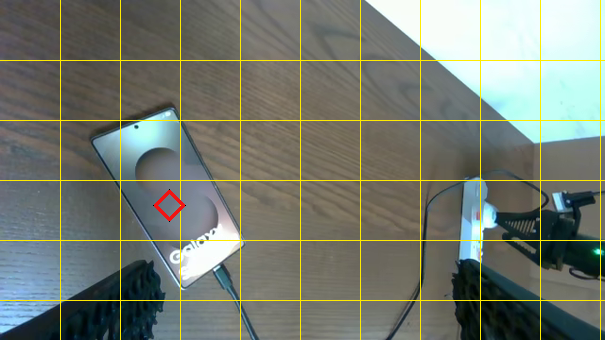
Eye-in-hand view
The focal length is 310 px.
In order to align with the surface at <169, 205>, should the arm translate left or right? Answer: left
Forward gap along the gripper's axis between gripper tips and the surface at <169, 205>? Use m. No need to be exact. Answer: 0.18 m
